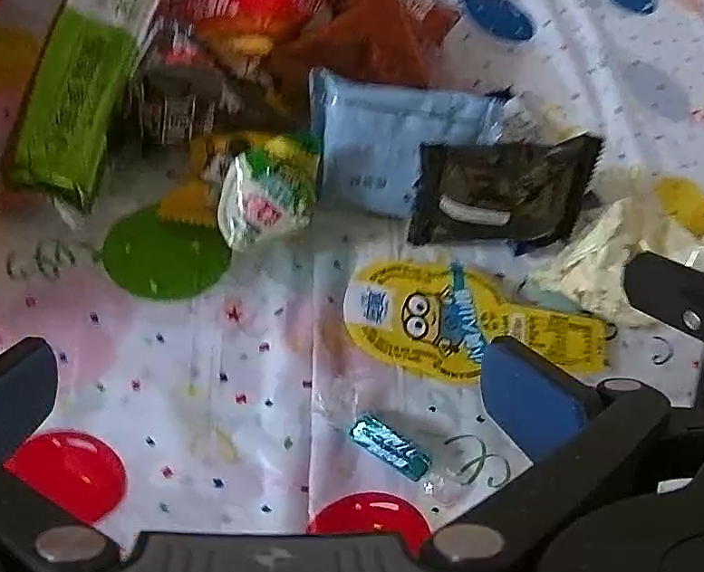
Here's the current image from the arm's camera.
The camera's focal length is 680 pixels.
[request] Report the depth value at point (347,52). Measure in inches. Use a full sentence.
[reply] The estimated depth of point (347,52) from the camera is 10.7 in.
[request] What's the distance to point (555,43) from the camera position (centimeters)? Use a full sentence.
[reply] Relative to the camera, point (555,43) sits at a depth of 36.3 cm.
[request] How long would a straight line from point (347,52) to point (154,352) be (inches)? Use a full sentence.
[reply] distance from point (347,52) to point (154,352) is roughly 5.7 in
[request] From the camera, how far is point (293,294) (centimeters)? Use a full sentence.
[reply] The camera is separated from point (293,294) by 26.6 cm.
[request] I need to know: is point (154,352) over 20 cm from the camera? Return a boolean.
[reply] true
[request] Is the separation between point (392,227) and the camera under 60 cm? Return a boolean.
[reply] true
